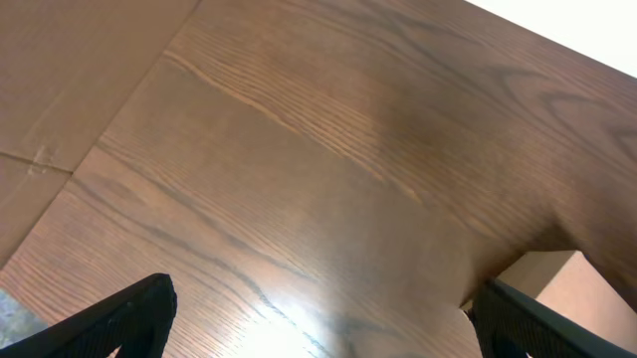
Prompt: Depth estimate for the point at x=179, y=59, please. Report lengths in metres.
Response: Approximately 0.569 m.

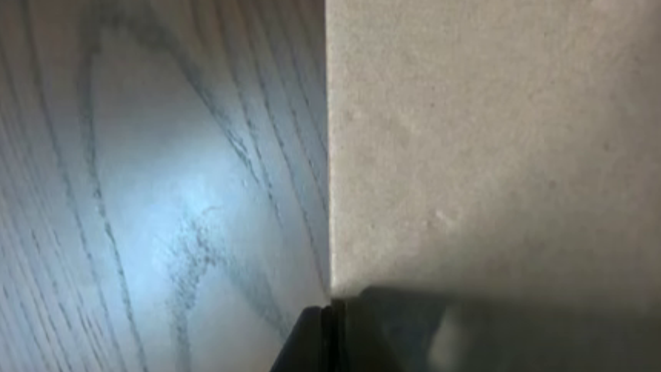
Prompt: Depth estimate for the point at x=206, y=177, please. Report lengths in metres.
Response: Approximately 0.212 m.

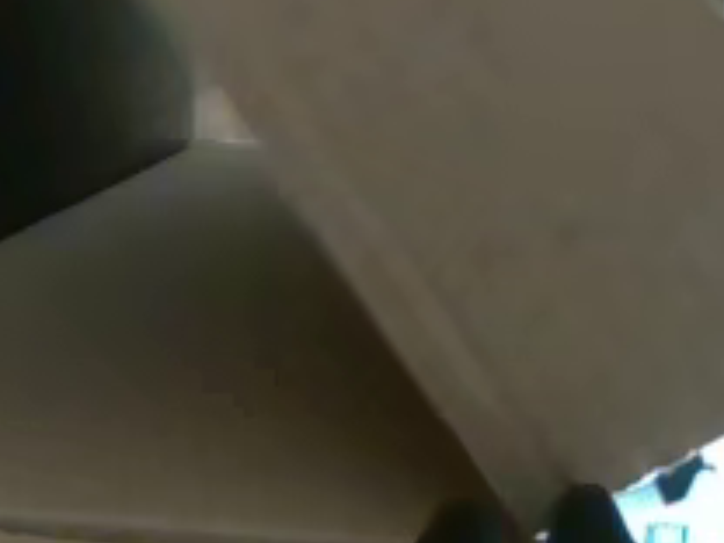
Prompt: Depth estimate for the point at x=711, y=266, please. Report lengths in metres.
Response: Approximately 0.094 m.

